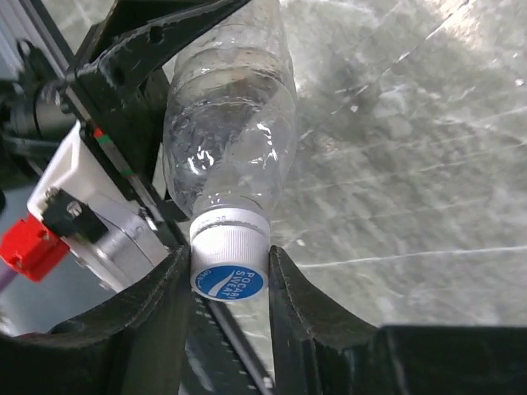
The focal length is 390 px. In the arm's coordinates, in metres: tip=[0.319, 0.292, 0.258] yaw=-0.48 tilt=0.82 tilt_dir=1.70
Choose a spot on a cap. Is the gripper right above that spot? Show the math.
Cap: at (228, 260)
Where the gripper would land: (229, 256)
Error right in the picture ~ 0.011 m
Error up in the picture ~ 0.006 m
Picture right, in the arm's axes = (cos(yaw), sin(yaw)) = (cos(-0.48), sin(-0.48)) = (0.887, -0.462)
Picture up, in the arm's axes = (-sin(yaw), cos(yaw)) = (0.462, 0.887)
Move = error right * picture right + error up * picture up = 0.011 * (0.887, -0.462) + 0.006 * (0.462, 0.887) = (0.013, 0.000) m
New position = tip + move = (0.319, 0.292) + (0.013, 0.000) = (0.332, 0.292) m
Length of the move = sqrt(0.013**2 + 0.000**2) = 0.013 m
Lined up (within 0.02 m)? 0.013 < 0.02, so yes
